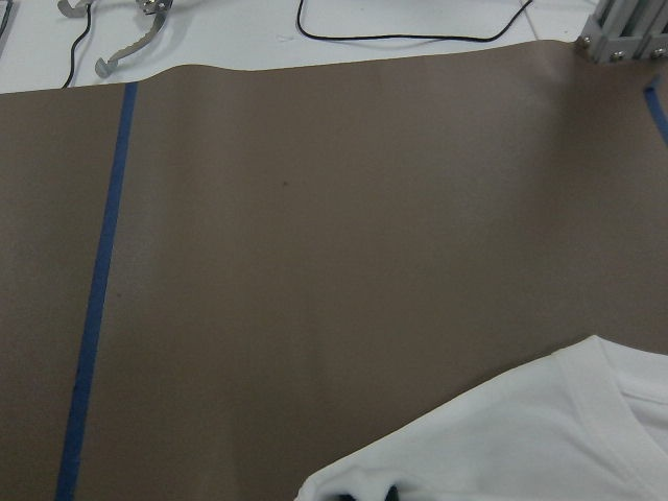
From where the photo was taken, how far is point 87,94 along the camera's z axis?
1.277 ft

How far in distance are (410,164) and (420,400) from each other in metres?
0.164

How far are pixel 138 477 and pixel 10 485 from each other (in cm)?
6.8

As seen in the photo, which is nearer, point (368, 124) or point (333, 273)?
point (333, 273)

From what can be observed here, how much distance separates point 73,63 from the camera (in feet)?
1.829

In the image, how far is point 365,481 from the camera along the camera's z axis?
0.804 feet

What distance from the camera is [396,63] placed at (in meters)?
0.394

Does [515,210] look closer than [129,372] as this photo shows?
No

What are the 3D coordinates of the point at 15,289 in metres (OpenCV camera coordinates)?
(-0.204, 0.023, 0.309)

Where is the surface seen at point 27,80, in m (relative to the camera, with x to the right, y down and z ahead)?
(-0.349, -0.196, 0.549)

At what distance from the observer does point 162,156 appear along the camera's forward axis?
35.5 cm

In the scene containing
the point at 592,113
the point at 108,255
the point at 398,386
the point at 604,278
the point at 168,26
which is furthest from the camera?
the point at 168,26

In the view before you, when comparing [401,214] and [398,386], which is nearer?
[398,386]

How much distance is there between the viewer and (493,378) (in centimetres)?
26.8

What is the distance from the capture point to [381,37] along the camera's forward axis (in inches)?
22.30

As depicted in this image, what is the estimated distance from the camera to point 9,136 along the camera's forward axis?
37.3cm

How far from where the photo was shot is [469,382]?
0.884 feet

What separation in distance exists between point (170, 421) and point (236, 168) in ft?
0.572

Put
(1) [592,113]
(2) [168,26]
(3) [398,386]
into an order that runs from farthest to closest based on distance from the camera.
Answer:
(2) [168,26] → (1) [592,113] → (3) [398,386]

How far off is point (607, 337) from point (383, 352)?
5.10 inches

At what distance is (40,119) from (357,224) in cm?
26.7

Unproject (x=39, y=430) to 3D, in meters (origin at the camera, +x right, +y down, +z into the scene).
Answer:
(-0.163, 0.098, 0.266)

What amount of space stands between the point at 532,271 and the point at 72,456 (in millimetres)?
283
